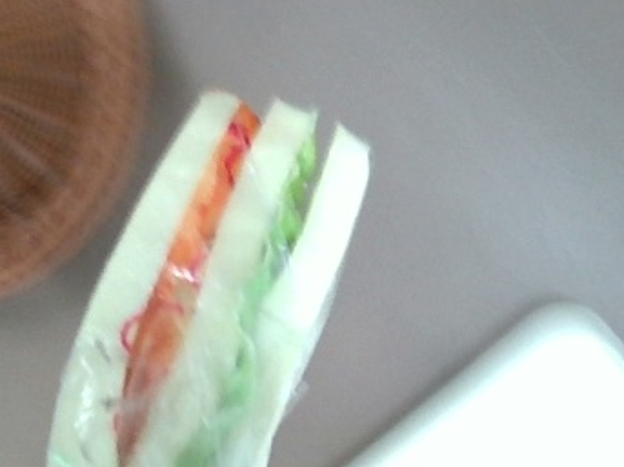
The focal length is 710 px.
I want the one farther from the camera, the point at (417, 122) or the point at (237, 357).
the point at (417, 122)
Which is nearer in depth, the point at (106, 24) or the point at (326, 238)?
The point at (326, 238) sits closer.
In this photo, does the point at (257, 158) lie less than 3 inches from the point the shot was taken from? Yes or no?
no
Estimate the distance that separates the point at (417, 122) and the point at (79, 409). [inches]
Somewhere around 14.4 inches.
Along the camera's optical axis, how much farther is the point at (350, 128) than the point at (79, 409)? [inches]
The point at (350, 128) sits 13.2 inches further back.
